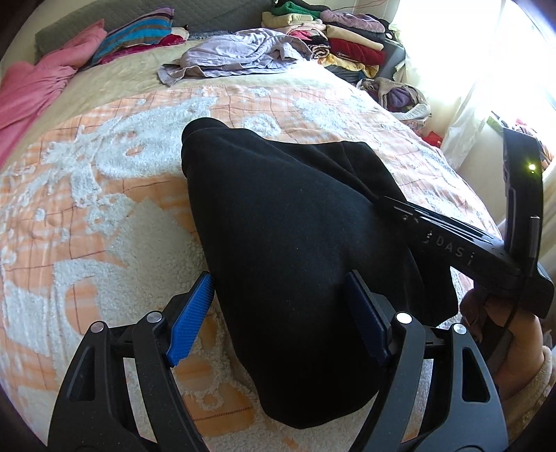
Could you tell me how far apart the spot at pixel (254, 41) and the black garment seen at (278, 243) really are?
Estimated: 0.747m.
Given the black garment seen at (278, 243) and the spot at pixel (323, 70), return the one farther from the camera.
The spot at pixel (323, 70) sits farther back.
please estimate depth for the spot at pixel (373, 89)
The depth is 1.151m.
How far from the camera would you say the spot at pixel (162, 264) is?
Roughly 0.157m from the viewpoint.
